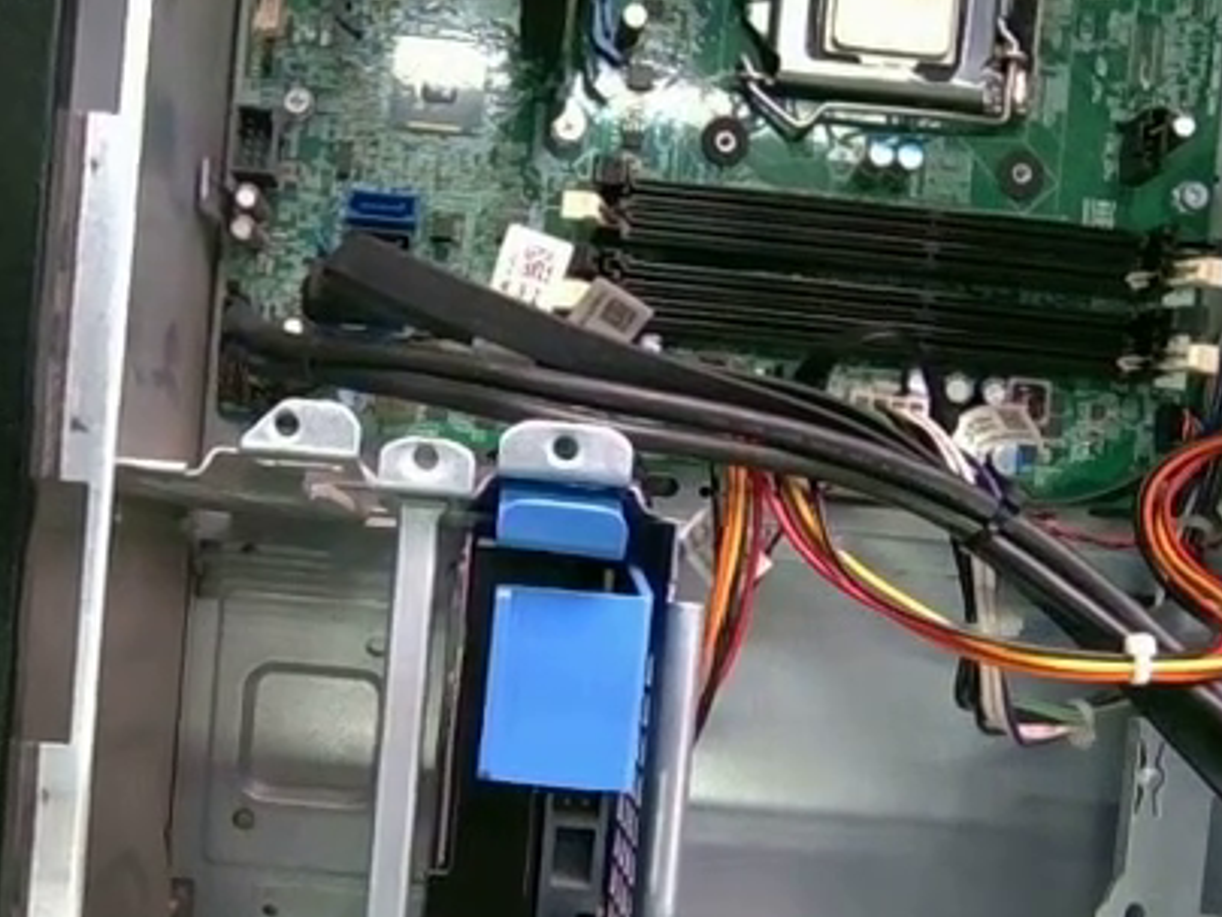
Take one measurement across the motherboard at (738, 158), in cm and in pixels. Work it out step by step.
Real size ≈ 24.1 cm
Edge pixels: (235, 125), (1210, 190)
Size in pixels = √((1210 - 235)² + (190 - 125)²) = 977 px
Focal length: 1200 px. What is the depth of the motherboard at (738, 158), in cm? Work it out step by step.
Distance = focal length × real size / size in pixels = 1200 × 24.1 / 977 = 29.6 cm
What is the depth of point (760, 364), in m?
0.291
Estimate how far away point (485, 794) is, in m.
0.163
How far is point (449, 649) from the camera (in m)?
0.166
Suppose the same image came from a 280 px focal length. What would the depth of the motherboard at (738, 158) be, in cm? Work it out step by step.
Distance = focal length × real size / size in pixels = 280 × 24.1 / 977 = 6.9 cm
